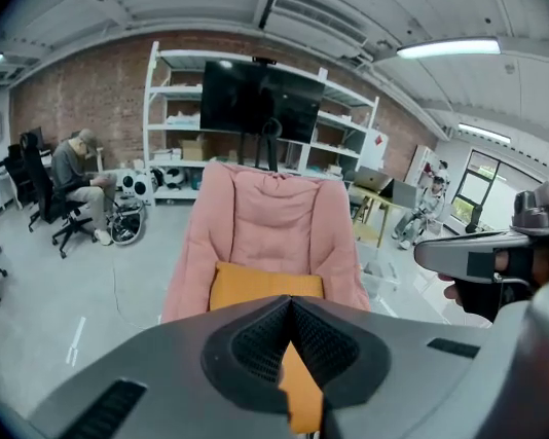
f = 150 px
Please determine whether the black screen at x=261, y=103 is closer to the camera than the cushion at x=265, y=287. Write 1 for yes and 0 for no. 0
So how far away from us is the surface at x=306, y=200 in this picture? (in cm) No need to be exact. The depth is 66 cm.
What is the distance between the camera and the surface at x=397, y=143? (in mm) About 2785 mm.
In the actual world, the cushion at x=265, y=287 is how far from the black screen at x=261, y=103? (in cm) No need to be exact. Close to 159 cm.
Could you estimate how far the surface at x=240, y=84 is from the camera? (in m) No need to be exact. Around 1.17 m.
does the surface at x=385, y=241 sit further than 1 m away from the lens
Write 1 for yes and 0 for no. 1
